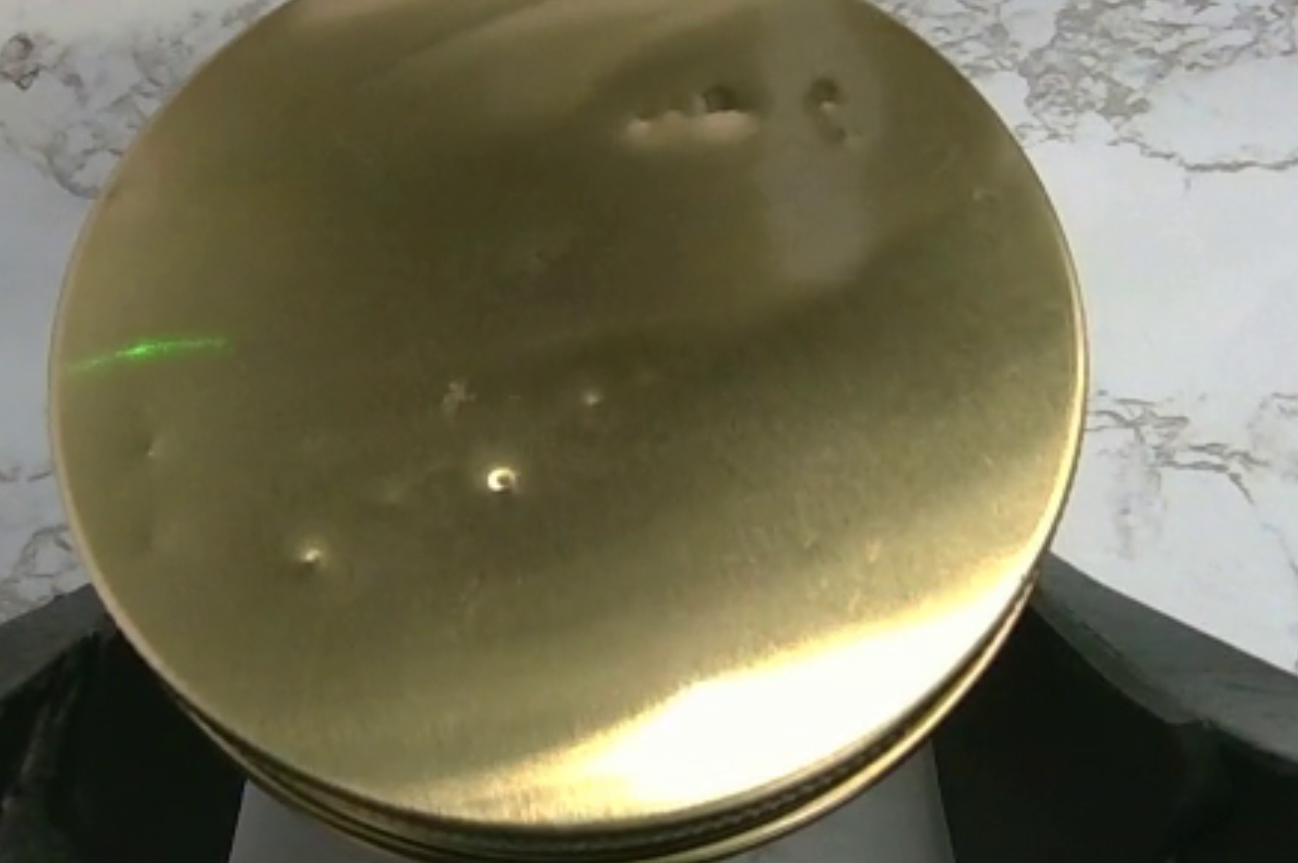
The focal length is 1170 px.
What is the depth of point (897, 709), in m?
0.07
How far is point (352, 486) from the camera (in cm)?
8.2
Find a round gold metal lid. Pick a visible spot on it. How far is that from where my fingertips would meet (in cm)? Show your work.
Where the fingertips would meet: pixel (596, 522), depth ≈ 14.9 cm
Round gold metal lid: pixel (570, 379), depth ≈ 8.5 cm
Forward = object depth − fingertip depth = 8.5 − 14.9 = -6.4 cm
Right of the fingertips ≈ -0.1 cm
Down from the fingertips ≈ -1.8 cm
Distance = √(forward² + right² + down²) = √((-6.4)² + (-0.1)² + (-1.8)²) = 6.6 cm
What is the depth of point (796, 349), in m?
0.09
